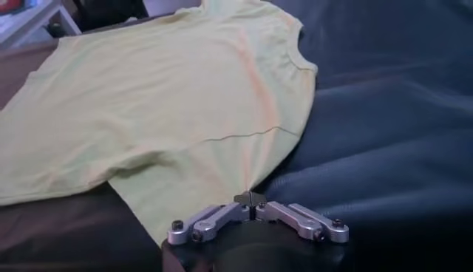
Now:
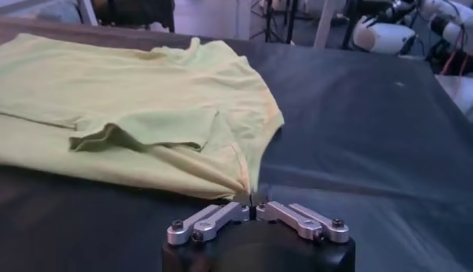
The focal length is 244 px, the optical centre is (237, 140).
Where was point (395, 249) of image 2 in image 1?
[417, 103]
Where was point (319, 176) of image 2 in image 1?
[343, 76]
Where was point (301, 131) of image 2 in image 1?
[317, 50]
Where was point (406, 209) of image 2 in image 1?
[419, 76]
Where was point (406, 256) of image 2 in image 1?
[426, 104]
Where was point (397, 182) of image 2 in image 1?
[406, 61]
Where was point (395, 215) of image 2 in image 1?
[411, 82]
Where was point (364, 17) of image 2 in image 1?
out of view
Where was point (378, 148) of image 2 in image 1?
[383, 42]
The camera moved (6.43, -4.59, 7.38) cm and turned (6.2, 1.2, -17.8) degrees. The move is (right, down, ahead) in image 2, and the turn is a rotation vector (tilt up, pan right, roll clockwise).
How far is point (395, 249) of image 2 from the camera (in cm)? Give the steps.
Match in image 1: (417, 103)
Lens distortion: small
With the camera's turn undone = (417, 103) rotated by (-6.2, -1.2, 17.8) degrees = (408, 185)
Disparity in y = 185 − 249 = -64 px
Pixels from centre = 185 − 140 = 45 px
Depth = (focal length × move down − pixels from centre × move ahead) / disparity = (244 × (-4.59) − 45 × 7.38) / (-64) = (-1119.96 − 332.1) / (-64) = -1452.06 / (-64) = 22.7 cm
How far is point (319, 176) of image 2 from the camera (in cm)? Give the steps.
Match in image 1: (343, 76)
Lens distortion: small
With the camera's turn undone = (343, 76) rotated by (-6.2, -1.2, 17.8) degrees = (346, 137)
Disparity in y = 137 − 176 = -39 px
Pixels from centre = 137 − 140 = -3 px
Depth = (focal length × move down − pixels from centre × move ahead) / disparity = (244 × (-4.59) − (-3) × 7.38) / (-39) = (-1119.96 − (-22.14)) / (-39) = -1097.82 / (-39) = 28.1 cm
